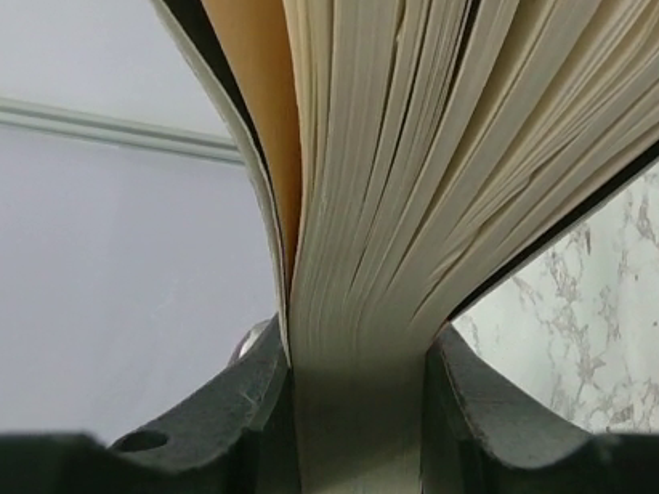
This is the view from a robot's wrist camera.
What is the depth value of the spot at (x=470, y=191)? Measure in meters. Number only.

0.088

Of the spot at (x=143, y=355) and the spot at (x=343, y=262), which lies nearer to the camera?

spot at (x=343, y=262)

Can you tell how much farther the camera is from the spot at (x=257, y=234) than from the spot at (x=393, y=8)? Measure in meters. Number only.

0.869

